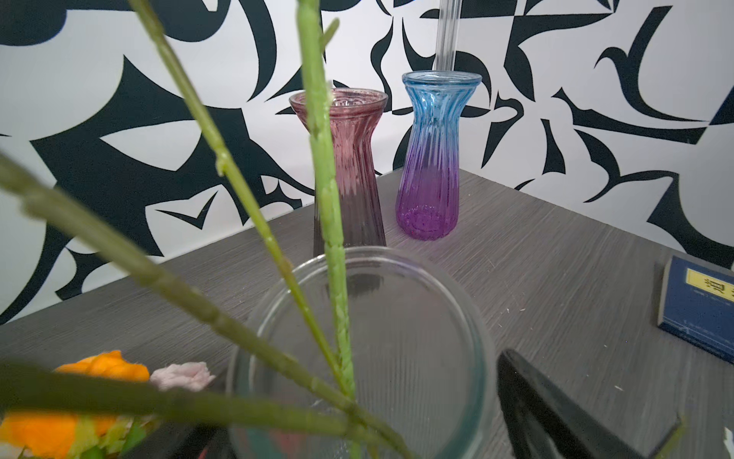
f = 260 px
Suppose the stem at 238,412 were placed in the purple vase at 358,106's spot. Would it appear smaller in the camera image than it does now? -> Yes
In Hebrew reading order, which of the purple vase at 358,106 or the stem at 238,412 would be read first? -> The purple vase
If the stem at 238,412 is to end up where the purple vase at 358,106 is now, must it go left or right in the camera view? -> Right
